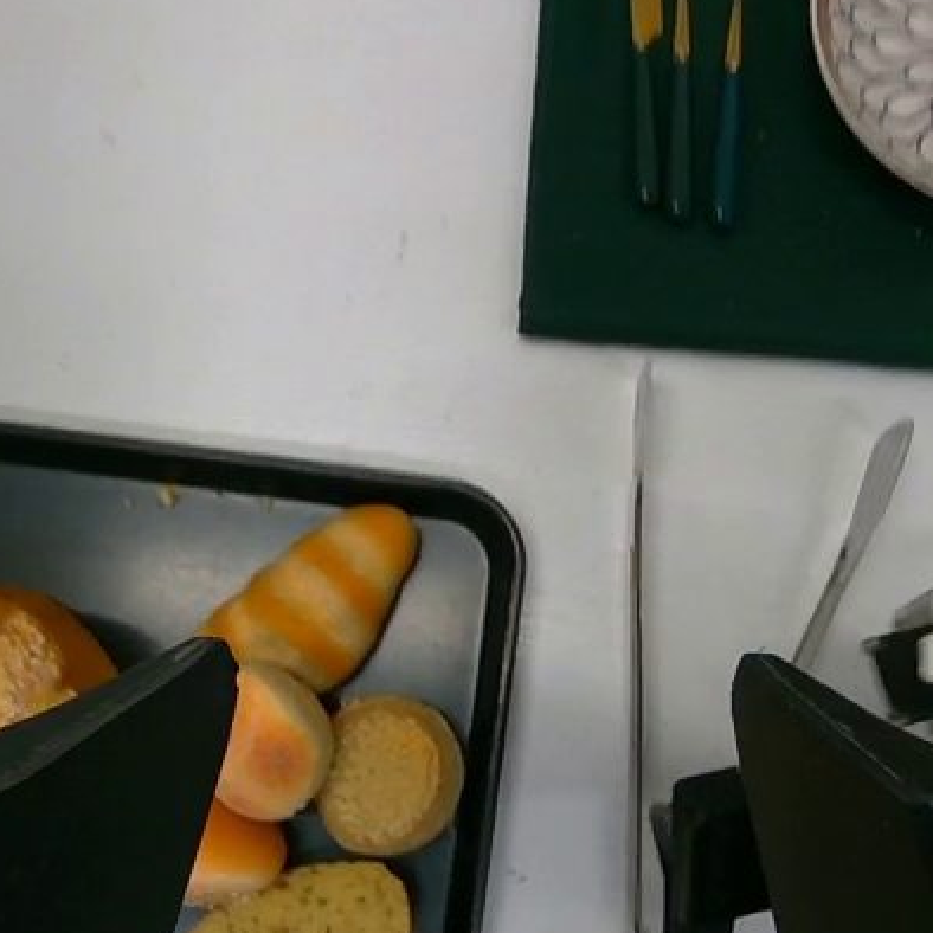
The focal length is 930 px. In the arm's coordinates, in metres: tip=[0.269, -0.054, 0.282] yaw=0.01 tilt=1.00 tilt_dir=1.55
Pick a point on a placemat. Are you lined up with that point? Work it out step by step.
Placemat: at (839, 266)
Spot straight below the gripper: (469, 670)
Error right in the picture ≈ 0.175 m
Error up in the picture ≈ 0.195 m
Picture right, in the arm's axes = (cos(yaw), sin(yaw)) = (cos(0.01), sin(0.01)) = (1.000, 0.010)
Picture up, in the arm's axes = (-sin(yaw), cos(yaw)) = (-0.010, 1.000)
Move = error right × picture right + error up × picture up = 0.175 × (1.000, 0.010) + 0.195 × (-0.010, 1.000) = (0.173, 0.197) m
New position = tip + move = (0.269, -0.054) + (0.173, 0.197) = (0.442, 0.143) m
Length of the move = √(0.173² + 0.197²) = 0.262 m
Lined up (within 0.02 m)? 0.262 ≥ 0.02, so no
